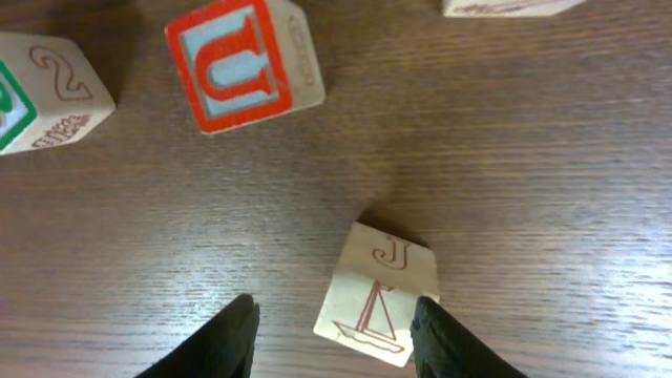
> How far ahead along the tool axis is the block located at (x=57, y=103) from the TCP, in cm? Digits only.
4.5
> Align with the block located at (x=57, y=103): left or right?
left
> My camera shows the block located at (x=57, y=103); should I move up or down in this frame to point straight at it?
up
